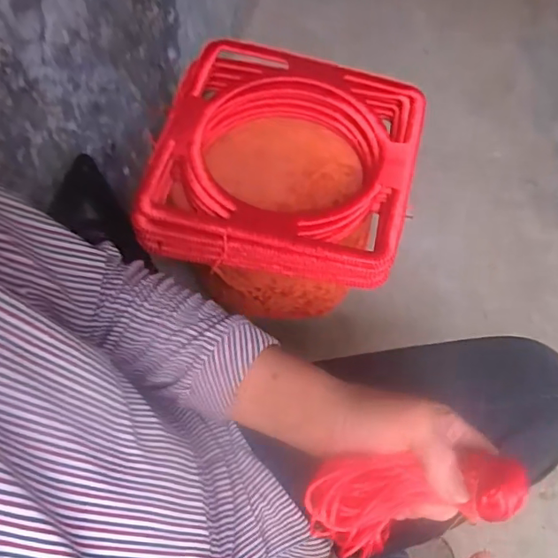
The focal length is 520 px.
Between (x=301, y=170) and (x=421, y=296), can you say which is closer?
(x=301, y=170)

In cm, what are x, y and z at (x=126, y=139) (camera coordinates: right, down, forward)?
(-21.4, -19.4, 87.2)

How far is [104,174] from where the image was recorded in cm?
82.9

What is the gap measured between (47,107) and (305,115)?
0.340 meters

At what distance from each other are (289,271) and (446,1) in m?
1.114

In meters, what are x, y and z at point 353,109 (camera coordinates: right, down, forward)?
(0.116, -0.232, 0.791)

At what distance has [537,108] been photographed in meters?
1.224

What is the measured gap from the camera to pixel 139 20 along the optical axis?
2.952 ft

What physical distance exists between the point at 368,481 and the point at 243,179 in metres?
0.548

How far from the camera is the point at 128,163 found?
0.891m

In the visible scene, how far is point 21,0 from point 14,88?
0.088 meters

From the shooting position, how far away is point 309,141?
0.827 m

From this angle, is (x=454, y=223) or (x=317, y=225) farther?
(x=454, y=223)

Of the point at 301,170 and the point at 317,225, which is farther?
the point at 301,170

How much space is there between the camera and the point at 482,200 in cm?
108.0

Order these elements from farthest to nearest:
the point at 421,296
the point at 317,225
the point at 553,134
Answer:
the point at 553,134
the point at 421,296
the point at 317,225

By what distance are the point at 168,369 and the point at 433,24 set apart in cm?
134.4

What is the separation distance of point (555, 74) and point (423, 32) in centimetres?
35.4

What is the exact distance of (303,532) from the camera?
40.3cm

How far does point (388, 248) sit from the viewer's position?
2.097 ft

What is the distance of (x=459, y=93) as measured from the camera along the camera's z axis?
124.8 centimetres

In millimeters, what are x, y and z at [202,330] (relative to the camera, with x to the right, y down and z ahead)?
(-51, 40, 384)

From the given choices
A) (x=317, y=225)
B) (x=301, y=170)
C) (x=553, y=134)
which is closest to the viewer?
(x=317, y=225)
